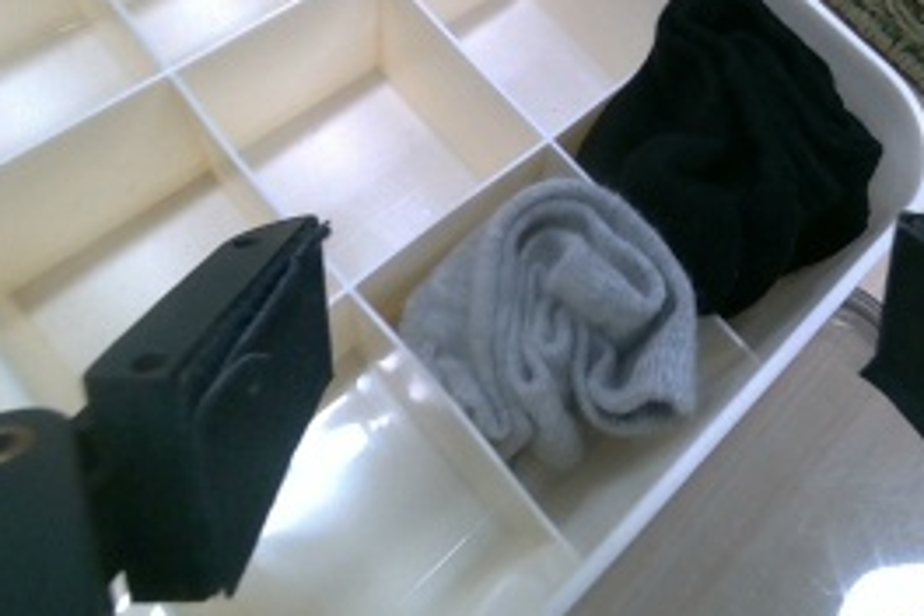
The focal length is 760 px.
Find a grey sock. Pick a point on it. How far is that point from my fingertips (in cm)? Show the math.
Where the fingertips would meet: pixel (597, 260), depth ≈ 11.4 cm
Grey sock: pixel (551, 316), depth ≈ 14.7 cm
Forward = object depth - fingertip depth = 14.7 - 11.4 = 3.3 cm
Right of the fingertips ≈ -0.6 cm
Down from the fingertips ≈ 1.3 cm
Total distance = sqrt(forward^2 + right^2 + down^2) = sqrt(3.3^2 + (-0.6)^2 + 1.3^2) = 3.6 cm
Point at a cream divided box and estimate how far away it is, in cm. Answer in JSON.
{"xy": [190, 12], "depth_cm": 22.3}
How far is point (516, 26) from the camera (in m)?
0.244
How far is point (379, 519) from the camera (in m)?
0.182
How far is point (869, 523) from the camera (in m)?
0.206
